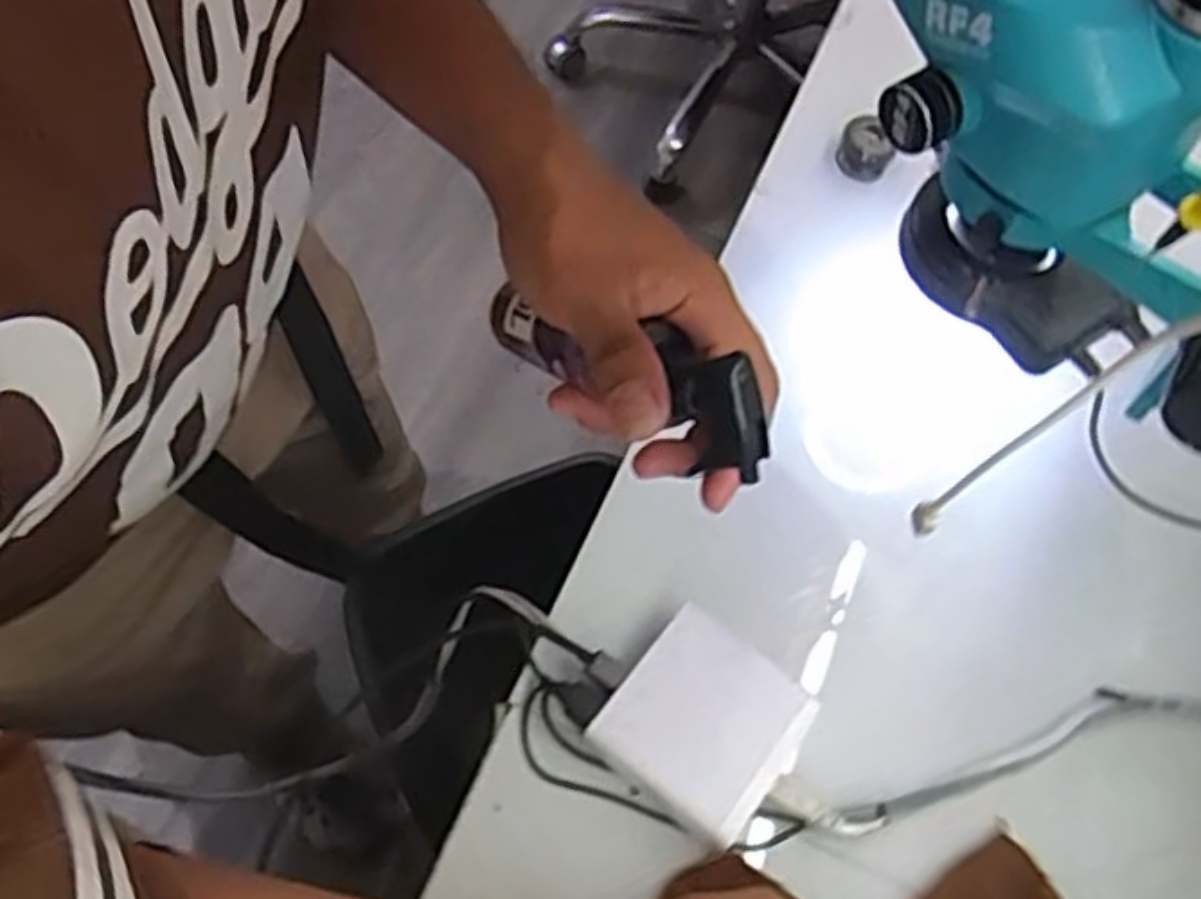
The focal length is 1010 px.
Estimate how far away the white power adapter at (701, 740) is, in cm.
51.7
